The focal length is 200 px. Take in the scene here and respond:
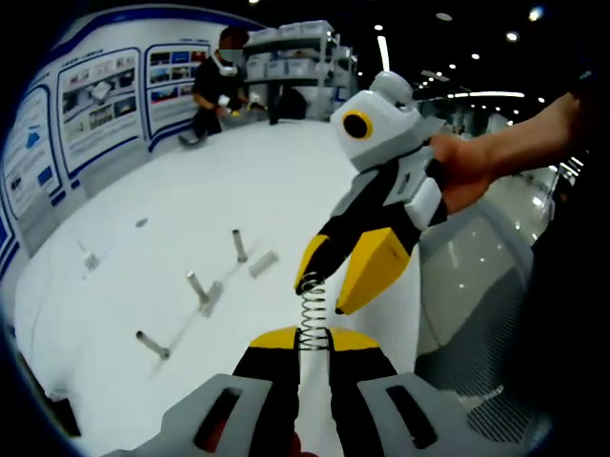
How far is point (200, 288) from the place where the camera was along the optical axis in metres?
0.226

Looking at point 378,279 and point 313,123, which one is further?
point 313,123

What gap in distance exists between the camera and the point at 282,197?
468 millimetres

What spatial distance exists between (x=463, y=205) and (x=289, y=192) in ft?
1.287

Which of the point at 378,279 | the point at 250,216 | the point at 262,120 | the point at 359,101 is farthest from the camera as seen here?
the point at 262,120

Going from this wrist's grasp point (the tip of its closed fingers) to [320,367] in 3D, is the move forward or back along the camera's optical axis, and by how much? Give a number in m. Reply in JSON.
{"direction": "forward", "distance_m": 0.072}

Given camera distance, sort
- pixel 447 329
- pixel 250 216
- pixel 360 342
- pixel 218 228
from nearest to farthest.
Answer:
pixel 360 342
pixel 447 329
pixel 218 228
pixel 250 216

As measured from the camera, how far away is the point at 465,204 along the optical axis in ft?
0.512

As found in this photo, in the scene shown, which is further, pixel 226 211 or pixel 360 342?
pixel 226 211

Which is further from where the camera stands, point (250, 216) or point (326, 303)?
point (250, 216)

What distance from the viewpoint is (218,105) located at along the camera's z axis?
1082 mm

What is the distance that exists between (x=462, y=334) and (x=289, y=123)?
1647mm

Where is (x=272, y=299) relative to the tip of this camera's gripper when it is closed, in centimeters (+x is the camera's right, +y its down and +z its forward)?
(-5.2, 3.0, 14.2)

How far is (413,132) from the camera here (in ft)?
0.414

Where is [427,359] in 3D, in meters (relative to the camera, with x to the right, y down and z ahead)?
(0.153, 0.162, 0.189)

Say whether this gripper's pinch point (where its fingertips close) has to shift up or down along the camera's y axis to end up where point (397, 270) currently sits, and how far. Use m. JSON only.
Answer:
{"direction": "up", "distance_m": 0.035}

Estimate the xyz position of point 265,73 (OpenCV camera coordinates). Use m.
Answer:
(-0.549, -2.045, 1.953)

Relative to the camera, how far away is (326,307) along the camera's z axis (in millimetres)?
252

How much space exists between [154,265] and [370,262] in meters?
0.354

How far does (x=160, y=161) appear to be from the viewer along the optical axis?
2.464 ft

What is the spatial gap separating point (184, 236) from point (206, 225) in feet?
0.172

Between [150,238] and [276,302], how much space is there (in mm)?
312

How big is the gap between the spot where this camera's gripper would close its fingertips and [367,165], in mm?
144

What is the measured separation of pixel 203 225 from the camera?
37.4cm

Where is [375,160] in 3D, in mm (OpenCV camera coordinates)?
(59, -64, 164)

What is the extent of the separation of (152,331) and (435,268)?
18.08 inches

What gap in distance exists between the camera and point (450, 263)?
28.5cm
